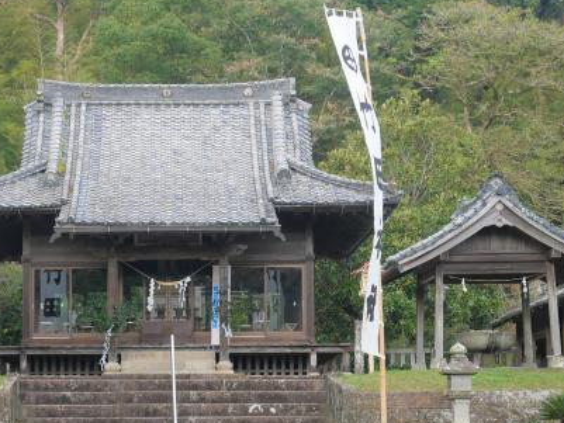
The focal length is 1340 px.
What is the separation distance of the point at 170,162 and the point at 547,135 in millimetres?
16877

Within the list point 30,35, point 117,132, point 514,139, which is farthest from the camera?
point 30,35

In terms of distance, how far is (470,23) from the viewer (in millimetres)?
48459

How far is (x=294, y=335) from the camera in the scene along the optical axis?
31.1 meters

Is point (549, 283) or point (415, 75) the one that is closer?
point (549, 283)

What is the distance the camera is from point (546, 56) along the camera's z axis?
47245mm

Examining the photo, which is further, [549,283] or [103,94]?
[103,94]

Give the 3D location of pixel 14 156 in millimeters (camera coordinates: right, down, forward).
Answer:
(-9347, -1914, 46450)

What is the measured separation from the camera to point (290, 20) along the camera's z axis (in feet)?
170

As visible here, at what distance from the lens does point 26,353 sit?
3016 centimetres

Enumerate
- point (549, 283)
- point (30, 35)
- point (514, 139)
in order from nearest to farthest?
point (549, 283) → point (514, 139) → point (30, 35)

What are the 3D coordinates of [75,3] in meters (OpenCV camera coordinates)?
(-8.88, -8.96, 57.08)

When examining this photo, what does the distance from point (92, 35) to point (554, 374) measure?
1364 inches

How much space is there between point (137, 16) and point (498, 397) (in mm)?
31574

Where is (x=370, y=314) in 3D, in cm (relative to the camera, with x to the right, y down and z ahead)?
(135, 158, 2088)

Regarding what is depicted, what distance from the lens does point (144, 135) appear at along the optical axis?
3376 cm

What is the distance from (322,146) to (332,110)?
1406mm

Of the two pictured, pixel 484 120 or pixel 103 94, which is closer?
pixel 103 94

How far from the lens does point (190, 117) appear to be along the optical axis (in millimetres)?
34673

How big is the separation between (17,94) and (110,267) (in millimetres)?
21816

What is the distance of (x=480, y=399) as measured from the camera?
75.1ft

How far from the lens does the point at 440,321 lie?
27357 mm

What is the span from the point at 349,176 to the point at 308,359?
10.4 metres
